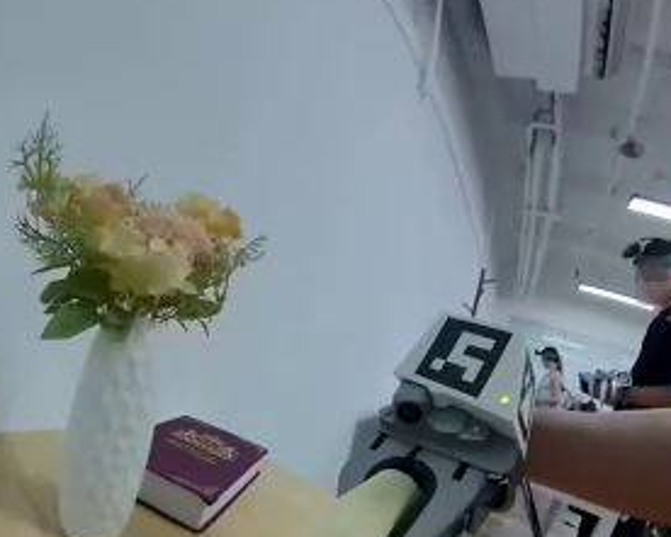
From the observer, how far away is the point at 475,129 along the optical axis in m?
2.71

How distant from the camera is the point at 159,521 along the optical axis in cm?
27.4

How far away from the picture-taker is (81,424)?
8.10 inches

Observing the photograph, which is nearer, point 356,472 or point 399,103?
point 356,472

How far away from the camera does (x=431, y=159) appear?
1798 millimetres

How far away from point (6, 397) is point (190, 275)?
0.32 m

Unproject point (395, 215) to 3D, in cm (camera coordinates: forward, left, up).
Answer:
(141.8, -20.9, 18.9)

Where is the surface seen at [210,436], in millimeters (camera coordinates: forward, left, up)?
(464, 170, -234)

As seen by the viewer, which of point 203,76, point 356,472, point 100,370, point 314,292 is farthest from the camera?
point 314,292

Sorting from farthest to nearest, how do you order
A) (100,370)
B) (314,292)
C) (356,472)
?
1. (314,292)
2. (356,472)
3. (100,370)

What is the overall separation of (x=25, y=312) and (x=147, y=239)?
0.27 metres

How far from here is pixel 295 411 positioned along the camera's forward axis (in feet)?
3.04

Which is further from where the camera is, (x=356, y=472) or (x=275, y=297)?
(x=275, y=297)

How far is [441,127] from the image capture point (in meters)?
1.95

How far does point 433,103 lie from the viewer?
184.7cm

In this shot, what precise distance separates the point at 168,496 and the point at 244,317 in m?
0.46

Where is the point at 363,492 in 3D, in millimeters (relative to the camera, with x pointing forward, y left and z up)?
(208, -26, -135)

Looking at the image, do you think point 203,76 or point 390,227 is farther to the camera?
point 390,227

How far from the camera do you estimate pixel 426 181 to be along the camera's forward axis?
5.725 feet

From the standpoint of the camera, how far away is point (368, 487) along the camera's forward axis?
21.1 cm

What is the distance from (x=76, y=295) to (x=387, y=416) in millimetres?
244

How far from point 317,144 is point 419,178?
2.672 ft

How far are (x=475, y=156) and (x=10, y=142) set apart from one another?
2.81 meters
